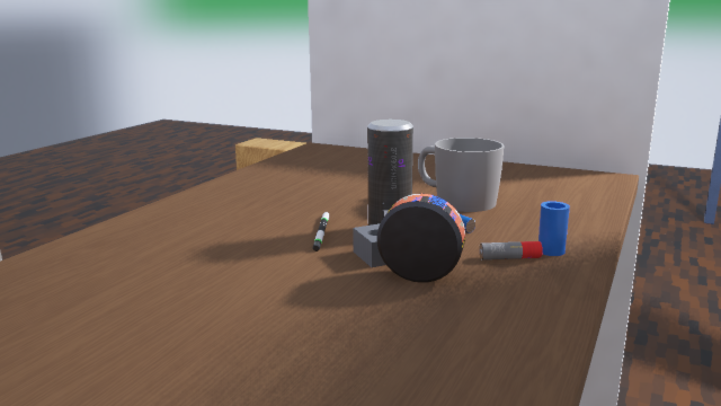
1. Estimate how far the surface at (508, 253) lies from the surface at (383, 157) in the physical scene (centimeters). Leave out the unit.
17
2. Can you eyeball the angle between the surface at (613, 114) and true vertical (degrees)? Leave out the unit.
0
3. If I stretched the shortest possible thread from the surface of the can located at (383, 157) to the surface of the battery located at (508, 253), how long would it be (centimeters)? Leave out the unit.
10
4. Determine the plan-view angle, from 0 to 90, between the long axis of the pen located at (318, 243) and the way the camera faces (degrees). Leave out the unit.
3
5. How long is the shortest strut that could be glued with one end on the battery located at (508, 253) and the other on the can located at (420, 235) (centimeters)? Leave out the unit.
5
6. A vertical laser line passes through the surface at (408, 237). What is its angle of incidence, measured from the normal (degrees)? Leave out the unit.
90
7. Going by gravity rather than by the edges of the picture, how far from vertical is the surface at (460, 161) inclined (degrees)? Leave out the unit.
2
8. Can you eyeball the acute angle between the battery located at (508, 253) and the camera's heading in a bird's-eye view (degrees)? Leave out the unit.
86
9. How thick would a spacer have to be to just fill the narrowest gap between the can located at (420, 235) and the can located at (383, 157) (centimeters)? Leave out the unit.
8
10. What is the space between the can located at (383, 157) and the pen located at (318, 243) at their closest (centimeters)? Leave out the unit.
5
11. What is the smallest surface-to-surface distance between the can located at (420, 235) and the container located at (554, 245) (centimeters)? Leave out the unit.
11
